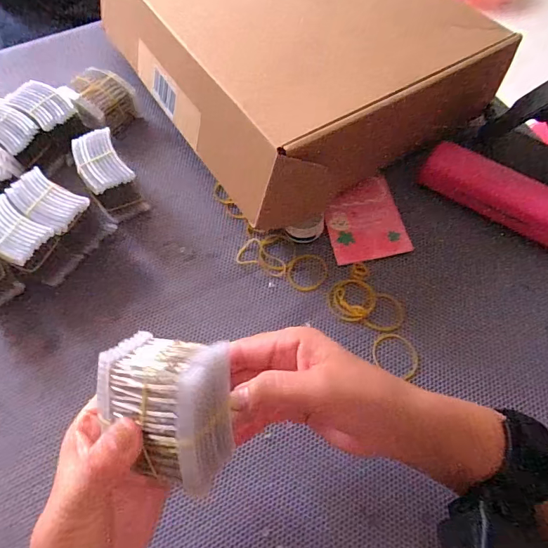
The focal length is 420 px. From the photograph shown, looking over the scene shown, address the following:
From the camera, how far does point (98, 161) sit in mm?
364

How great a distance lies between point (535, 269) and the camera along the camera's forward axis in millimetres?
334

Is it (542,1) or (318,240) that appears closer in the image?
(318,240)

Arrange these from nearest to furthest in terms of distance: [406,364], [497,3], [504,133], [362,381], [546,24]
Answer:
[362,381], [406,364], [504,133], [546,24], [497,3]

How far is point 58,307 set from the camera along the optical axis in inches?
14.36

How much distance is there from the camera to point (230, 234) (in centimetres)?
39.2

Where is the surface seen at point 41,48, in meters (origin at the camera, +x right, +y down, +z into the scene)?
(-0.292, -0.283, 0.528)

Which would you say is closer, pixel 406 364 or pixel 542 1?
pixel 406 364

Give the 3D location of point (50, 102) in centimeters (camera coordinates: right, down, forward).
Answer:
(-21.3, -16.3, 39.9)

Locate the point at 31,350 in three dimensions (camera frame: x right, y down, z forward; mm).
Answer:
(-201, 64, 349)

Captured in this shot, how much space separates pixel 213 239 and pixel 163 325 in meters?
0.091

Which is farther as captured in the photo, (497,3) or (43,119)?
(497,3)

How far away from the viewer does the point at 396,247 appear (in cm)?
37.3

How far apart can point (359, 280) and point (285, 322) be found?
73mm

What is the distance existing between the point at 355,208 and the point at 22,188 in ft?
0.954

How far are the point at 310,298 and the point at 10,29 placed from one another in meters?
0.817

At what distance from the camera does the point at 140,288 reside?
37.3cm

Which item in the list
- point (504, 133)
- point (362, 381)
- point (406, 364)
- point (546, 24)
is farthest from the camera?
point (546, 24)

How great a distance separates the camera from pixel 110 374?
7.82 inches

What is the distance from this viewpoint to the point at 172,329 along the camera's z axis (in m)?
0.356

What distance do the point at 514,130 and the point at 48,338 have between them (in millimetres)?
442

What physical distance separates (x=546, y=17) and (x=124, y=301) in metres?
1.495

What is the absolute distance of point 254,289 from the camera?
0.367 m
